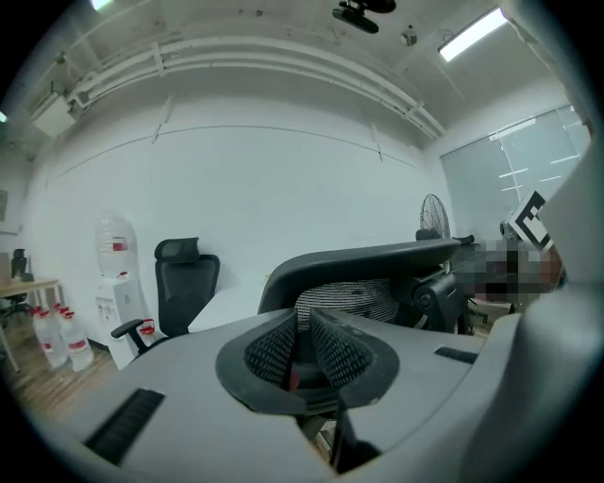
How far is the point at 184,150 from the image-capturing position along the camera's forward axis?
38.23 inches

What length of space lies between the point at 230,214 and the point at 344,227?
1.04m

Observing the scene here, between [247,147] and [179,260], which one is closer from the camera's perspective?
[179,260]

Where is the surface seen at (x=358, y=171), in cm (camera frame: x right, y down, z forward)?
(63.7, -78.9, 151.7)

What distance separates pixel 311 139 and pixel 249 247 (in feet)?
4.26

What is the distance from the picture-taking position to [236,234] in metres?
1.07

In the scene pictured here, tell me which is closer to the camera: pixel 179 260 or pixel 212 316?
pixel 212 316

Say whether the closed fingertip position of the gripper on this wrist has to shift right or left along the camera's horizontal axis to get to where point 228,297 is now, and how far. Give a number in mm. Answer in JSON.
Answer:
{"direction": "left", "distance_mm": 470}

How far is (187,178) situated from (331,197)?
133.5cm

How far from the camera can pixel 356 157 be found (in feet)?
5.05

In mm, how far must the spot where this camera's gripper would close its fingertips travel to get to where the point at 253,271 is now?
1079

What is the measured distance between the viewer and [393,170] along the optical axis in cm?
174.3

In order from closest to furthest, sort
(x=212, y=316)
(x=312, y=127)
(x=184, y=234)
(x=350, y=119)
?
(x=212, y=316), (x=184, y=234), (x=312, y=127), (x=350, y=119)

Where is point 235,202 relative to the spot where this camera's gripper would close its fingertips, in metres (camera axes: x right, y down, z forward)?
(-0.564, -0.353, 0.981)

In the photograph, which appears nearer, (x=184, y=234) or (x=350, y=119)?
(x=184, y=234)

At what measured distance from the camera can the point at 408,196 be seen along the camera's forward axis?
1787mm

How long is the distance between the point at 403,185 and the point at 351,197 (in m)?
1.07

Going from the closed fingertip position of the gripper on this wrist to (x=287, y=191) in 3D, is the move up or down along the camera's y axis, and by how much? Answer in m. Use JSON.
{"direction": "up", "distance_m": 0.471}

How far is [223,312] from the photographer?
592 mm

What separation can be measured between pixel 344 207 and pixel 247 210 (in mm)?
927

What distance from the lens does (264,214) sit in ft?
3.79

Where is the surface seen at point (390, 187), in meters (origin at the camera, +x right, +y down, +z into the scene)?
(1.150, -0.685, 1.669)

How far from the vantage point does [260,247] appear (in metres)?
1.12

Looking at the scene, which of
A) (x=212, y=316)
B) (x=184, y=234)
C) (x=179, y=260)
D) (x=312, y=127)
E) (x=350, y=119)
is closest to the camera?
(x=212, y=316)

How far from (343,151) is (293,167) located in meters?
0.69

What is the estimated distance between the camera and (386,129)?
1.88 meters

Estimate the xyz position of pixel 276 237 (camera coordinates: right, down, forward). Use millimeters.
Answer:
(-226, -13, 1168)
